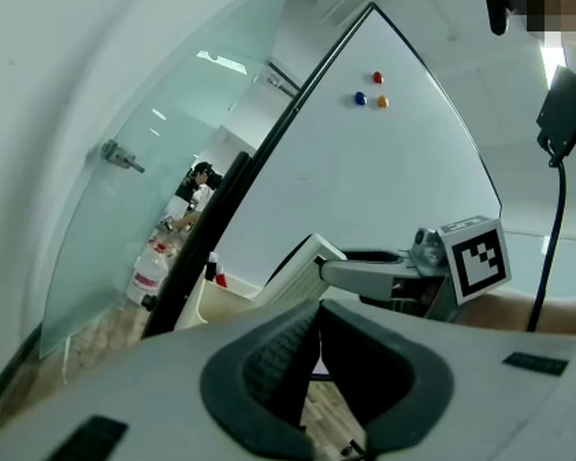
Comparing how far the spot at pixel (208, 315) and the spot at pixel (162, 103) are from the camera, the farther is the spot at pixel (162, 103).
Out of the spot at pixel (474, 81) and the spot at pixel (448, 155), closest to the camera is the spot at pixel (448, 155).
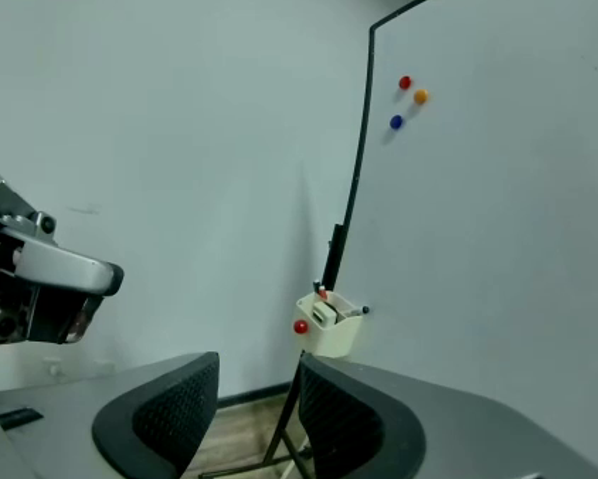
Comparing how far the spot at pixel (269, 64) and the spot at pixel (109, 233) are from the camera, the farther is the spot at pixel (269, 64).
Out of the spot at pixel (119, 227) and the spot at pixel (216, 119), closest to the camera is the spot at pixel (119, 227).
